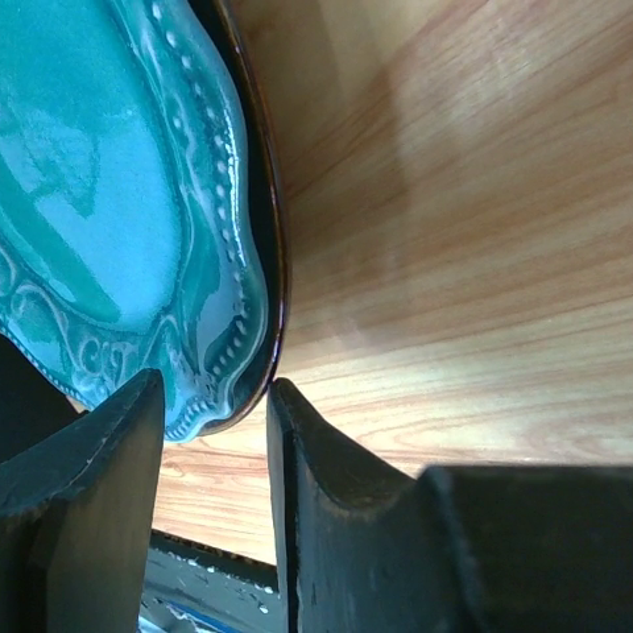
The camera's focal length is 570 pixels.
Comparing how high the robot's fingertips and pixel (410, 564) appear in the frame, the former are higher.
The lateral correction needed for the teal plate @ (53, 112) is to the left.
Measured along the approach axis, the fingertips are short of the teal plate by 7 cm.
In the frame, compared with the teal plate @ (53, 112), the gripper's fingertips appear lower.
